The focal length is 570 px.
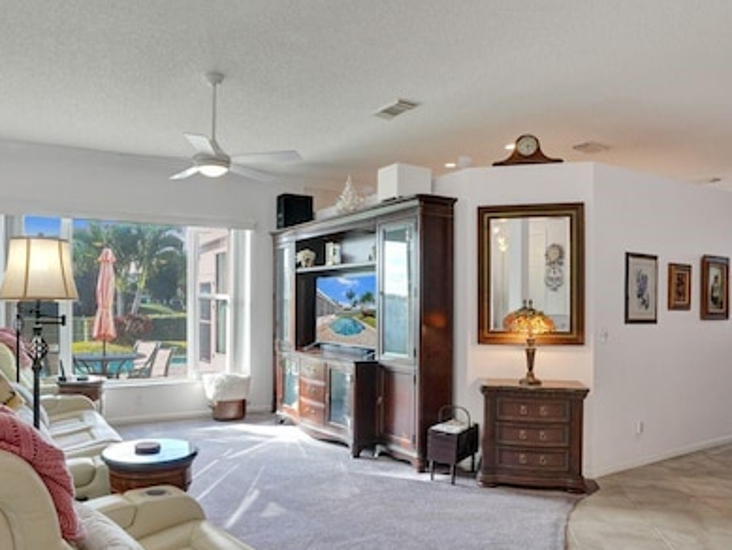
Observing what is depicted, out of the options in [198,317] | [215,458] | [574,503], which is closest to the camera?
[574,503]

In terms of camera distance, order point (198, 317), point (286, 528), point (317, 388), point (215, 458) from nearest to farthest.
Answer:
point (286, 528) → point (215, 458) → point (317, 388) → point (198, 317)

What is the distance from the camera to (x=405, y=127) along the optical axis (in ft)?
16.1

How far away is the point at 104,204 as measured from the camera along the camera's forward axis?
5.58m

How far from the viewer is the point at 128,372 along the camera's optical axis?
5.95 m

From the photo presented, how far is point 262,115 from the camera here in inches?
176

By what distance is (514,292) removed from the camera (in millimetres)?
4593

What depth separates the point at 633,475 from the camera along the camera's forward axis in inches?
178

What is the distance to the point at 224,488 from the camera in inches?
151

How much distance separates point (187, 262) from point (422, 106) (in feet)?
10.9

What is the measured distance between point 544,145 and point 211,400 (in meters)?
4.17

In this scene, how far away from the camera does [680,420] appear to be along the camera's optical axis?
5.16 meters

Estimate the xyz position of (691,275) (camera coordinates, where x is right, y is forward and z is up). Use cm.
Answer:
(277, 528, -2)

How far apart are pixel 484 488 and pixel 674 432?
81.4 inches

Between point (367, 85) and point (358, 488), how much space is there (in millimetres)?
2777

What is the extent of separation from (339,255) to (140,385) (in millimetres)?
2528

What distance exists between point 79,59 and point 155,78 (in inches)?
18.7

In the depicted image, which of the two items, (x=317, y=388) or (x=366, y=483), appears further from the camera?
(x=317, y=388)

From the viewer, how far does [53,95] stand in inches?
154

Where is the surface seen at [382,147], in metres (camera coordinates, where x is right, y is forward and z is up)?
(0.14, 5.58, 1.21)

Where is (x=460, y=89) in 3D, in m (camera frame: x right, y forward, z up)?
(0.63, 4.07, 1.27)

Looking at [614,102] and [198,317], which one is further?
[198,317]

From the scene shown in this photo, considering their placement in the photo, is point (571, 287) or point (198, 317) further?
point (198, 317)
